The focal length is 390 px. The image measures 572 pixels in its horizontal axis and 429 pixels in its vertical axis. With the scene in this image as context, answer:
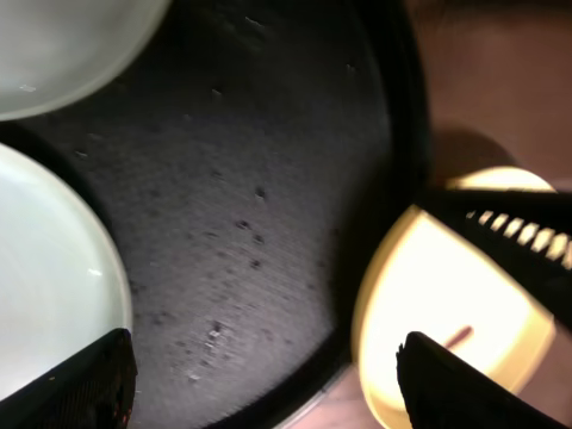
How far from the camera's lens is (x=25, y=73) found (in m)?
0.175

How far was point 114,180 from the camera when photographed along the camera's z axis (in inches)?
7.84

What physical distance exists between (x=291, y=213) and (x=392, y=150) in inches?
2.95

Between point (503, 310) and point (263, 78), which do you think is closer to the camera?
point (263, 78)

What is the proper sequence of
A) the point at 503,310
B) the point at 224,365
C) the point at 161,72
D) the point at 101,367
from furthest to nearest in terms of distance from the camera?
the point at 503,310 → the point at 224,365 → the point at 161,72 → the point at 101,367

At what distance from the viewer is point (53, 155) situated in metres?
0.188

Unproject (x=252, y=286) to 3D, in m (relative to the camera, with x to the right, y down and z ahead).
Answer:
(-0.021, 0.043, 0.233)

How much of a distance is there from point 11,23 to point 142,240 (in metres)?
0.118

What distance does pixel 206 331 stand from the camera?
22.9 cm

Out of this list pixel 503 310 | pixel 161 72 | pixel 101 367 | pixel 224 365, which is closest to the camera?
pixel 101 367

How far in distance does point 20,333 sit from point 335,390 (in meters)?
0.197

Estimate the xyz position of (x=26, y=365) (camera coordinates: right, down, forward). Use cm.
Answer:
(-13.3, 7.7, 19.1)

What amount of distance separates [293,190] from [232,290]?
0.228ft

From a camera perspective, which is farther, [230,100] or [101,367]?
[230,100]

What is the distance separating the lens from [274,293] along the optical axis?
0.781ft

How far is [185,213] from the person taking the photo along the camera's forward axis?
0.699ft

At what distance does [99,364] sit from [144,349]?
158mm

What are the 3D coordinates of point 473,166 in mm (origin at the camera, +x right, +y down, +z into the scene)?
(128, -33, 270)

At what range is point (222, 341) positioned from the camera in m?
0.233

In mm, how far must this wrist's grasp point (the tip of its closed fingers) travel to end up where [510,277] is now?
85

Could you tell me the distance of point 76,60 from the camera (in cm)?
18.0

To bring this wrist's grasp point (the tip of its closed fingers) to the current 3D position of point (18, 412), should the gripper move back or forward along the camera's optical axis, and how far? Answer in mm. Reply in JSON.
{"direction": "back", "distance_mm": 40}

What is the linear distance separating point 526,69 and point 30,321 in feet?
1.119

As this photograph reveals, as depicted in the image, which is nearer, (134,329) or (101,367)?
(101,367)

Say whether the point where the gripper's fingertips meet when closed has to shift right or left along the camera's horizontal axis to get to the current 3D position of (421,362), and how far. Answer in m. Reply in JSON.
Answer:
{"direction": "right", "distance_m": 0.035}

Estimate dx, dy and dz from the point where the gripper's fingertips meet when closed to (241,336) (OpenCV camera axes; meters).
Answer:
(-0.022, 0.041, 0.142)

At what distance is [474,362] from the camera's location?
299 millimetres
